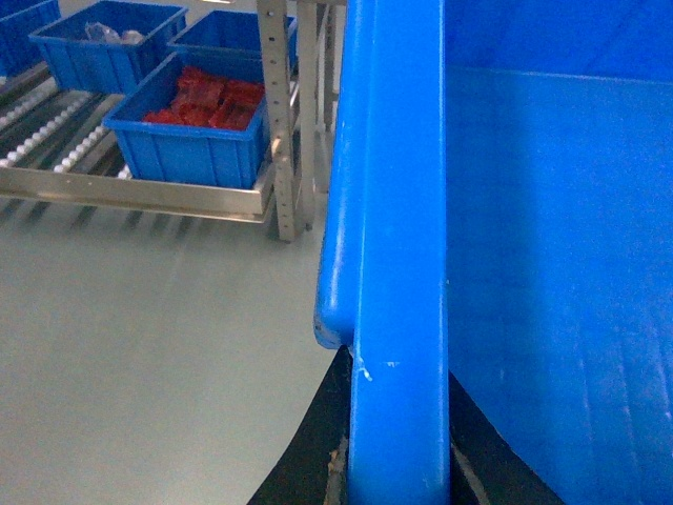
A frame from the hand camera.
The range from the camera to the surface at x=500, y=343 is 234 millimetres.
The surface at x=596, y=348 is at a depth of 226 millimetres.
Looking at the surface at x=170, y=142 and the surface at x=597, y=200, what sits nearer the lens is the surface at x=597, y=200.
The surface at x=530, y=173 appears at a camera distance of 268 millimetres.
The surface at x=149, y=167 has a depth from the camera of 1069 millimetres.
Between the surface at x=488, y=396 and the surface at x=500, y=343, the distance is 36 millimetres.
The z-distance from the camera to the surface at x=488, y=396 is 208 millimetres.
